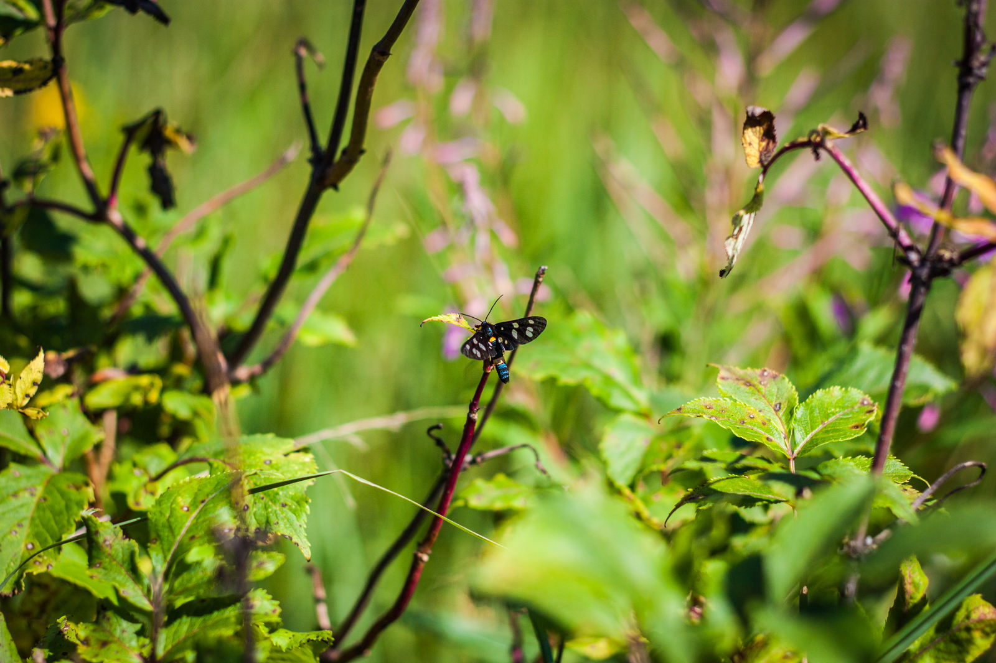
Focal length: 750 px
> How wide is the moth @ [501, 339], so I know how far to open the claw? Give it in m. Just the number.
0.035
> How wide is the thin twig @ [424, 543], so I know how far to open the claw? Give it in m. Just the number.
0.005
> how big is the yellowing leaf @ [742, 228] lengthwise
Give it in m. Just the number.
0.038
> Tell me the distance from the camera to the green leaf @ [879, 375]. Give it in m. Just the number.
0.367
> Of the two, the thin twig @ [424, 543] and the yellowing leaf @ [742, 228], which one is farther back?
thin twig
